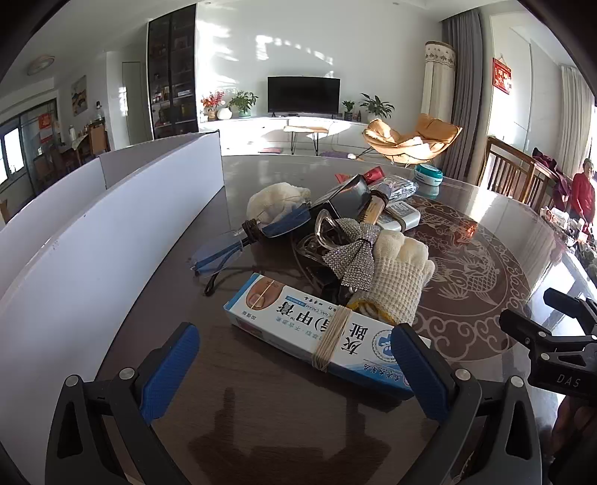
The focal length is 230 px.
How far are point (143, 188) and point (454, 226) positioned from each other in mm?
424

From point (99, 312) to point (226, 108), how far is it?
3.088m

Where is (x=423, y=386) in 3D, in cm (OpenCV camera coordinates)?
(4.9, 4.8, 6.7)

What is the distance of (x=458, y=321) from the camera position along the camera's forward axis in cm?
16.9

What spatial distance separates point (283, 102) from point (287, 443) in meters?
3.048

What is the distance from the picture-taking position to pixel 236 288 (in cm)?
20.6

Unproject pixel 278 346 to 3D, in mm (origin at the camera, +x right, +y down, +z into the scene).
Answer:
(-10, 59, 148)

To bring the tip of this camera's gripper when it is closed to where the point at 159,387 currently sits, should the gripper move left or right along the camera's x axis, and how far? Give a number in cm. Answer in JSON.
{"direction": "left", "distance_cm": 4.8}

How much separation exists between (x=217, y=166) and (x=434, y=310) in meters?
0.365

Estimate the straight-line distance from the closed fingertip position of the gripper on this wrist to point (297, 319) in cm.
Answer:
1.4

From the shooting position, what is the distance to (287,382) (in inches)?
5.49

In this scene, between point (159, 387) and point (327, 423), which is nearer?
point (159, 387)

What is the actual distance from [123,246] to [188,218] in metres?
0.128

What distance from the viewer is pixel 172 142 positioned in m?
0.317

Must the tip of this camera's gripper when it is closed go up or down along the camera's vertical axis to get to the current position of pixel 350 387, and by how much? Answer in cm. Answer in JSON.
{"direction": "down", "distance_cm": 5.0}

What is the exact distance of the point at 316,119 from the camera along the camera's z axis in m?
2.327

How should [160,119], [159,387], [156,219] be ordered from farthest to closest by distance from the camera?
[160,119]
[156,219]
[159,387]

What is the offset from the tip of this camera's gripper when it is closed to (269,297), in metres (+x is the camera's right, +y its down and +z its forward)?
(-0.016, -0.008, 0.027)

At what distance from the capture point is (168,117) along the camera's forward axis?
97.98 inches

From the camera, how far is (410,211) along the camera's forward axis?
27.9cm

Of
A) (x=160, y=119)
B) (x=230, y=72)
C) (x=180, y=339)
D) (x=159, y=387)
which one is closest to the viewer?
(x=159, y=387)

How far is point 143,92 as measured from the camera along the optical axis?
8.934 feet

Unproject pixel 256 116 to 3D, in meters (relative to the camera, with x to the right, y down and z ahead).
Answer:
(-0.442, -1.769, 2.470)

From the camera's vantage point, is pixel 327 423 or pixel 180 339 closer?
pixel 180 339

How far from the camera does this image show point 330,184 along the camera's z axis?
0.406 m

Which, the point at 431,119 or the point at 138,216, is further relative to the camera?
the point at 431,119

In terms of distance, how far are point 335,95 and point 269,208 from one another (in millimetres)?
2837
